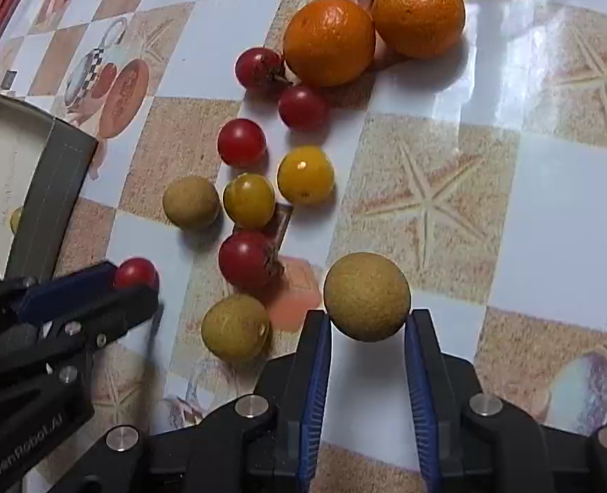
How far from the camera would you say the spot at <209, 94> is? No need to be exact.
21 centimetres
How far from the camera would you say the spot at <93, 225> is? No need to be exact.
23 centimetres
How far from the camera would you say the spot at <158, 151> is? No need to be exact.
21 centimetres
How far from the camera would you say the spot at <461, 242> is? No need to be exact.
15 centimetres
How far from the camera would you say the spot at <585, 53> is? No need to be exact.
13 centimetres
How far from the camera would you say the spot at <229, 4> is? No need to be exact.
21 centimetres
